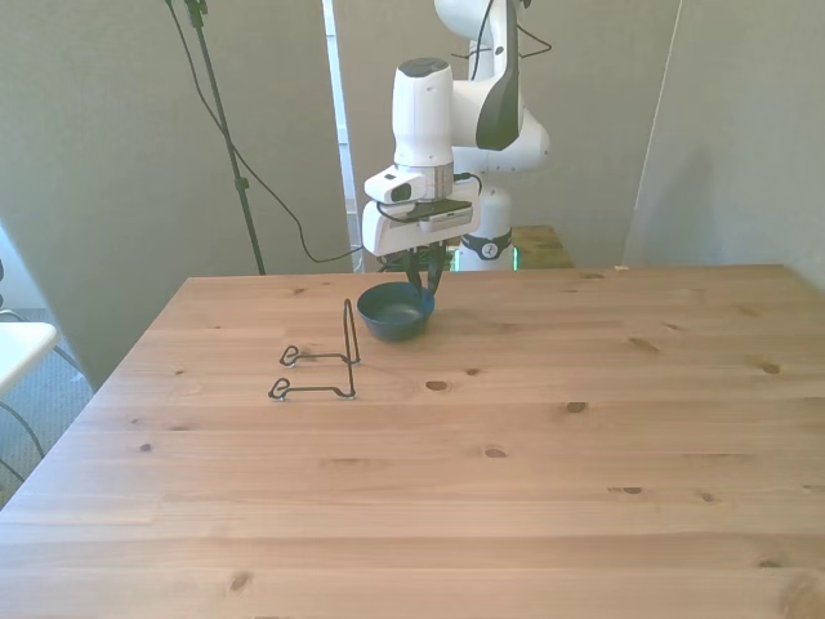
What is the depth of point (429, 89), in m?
0.651
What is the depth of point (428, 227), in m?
0.769
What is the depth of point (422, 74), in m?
0.649
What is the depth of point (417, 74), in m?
0.650
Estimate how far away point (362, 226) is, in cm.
73.9
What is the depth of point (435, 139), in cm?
68.2
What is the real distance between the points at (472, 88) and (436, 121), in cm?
10.5
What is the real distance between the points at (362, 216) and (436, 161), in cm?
13.1
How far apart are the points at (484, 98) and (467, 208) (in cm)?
16.1
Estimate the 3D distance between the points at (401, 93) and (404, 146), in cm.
6.7
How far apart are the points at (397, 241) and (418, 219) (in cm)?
4.6
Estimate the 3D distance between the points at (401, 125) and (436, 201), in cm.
11.9
